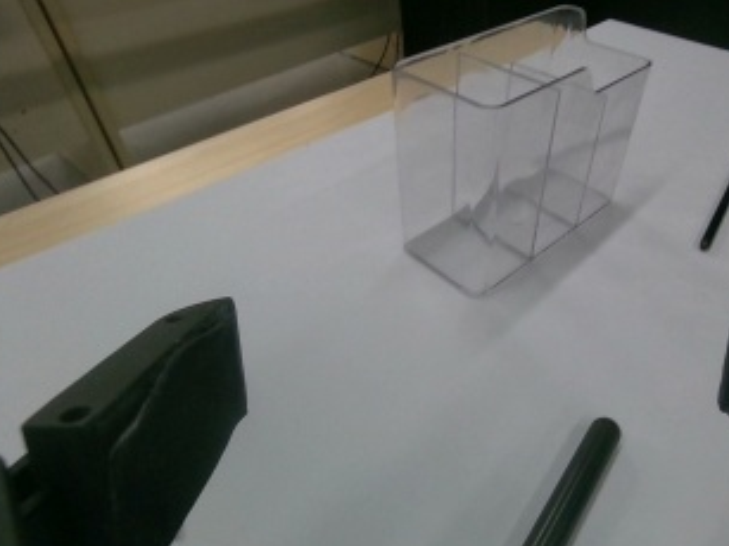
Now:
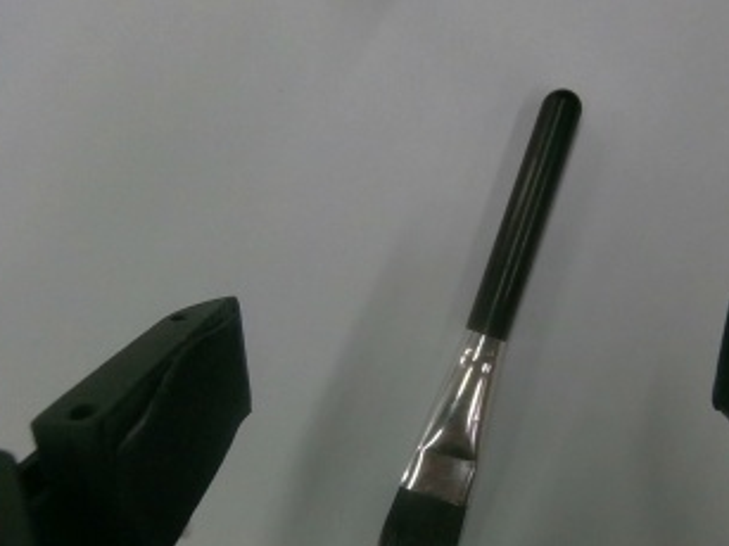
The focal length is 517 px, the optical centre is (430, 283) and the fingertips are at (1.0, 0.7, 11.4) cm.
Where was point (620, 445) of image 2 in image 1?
out of view
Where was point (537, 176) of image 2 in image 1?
[580, 474]
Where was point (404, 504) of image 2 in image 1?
out of view
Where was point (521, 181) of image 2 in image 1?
[566, 477]
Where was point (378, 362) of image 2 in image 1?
out of view
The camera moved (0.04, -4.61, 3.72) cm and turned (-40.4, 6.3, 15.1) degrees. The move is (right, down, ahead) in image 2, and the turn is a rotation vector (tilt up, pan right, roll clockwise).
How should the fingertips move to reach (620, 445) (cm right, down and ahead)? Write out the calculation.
Match in image 1: out of view, so can't triangulate
Estimated depth: about 14.3 cm
Right of the camera = (x - centre x) * depth / focal length = (620 - 430) * 14.3 / 517 = 5.3 cm
Down from the camera = (y - centre y) * depth / focal length = (445 - 283) * 14.3 / 517 = 4.5 cm
From the fingertips = (right, down, depth) - fingertips = (5.3, 4.5, 14.3) - (1.0, 0.7, 11.4) = (4.3, 3.8, 2.9) cm
Would the fingertips close on that exact spot? no
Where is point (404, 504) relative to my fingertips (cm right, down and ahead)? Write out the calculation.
Match in image 1: out of view, so can't triangulate
Estimated depth: about 13.5 cm
Right of the camera = (x - centre x) * depth / focal length = (404 - 430) * 13.5 / 517 = -0.7 cm
Down from the camera = (y - centre y) * depth / focal length = (504 - 283) * 13.5 / 517 = 5.8 cm
From the fingertips = (right, down, depth) - fingertips = (-0.7, 5.8, 13.5) - (1.0, 0.7, 11.4) = (-1.7, 5.1, 2.1) cm
Would the fingertips close on that exact spot? no
